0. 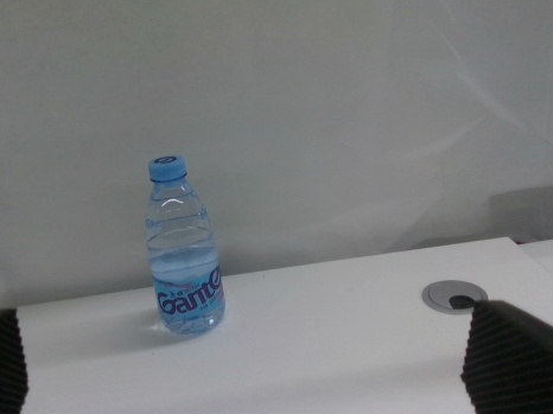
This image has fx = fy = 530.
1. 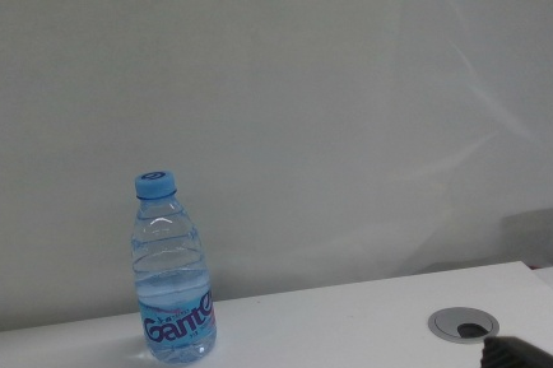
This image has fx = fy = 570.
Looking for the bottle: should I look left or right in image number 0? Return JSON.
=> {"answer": "left"}
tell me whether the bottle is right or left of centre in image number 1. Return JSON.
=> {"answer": "left"}
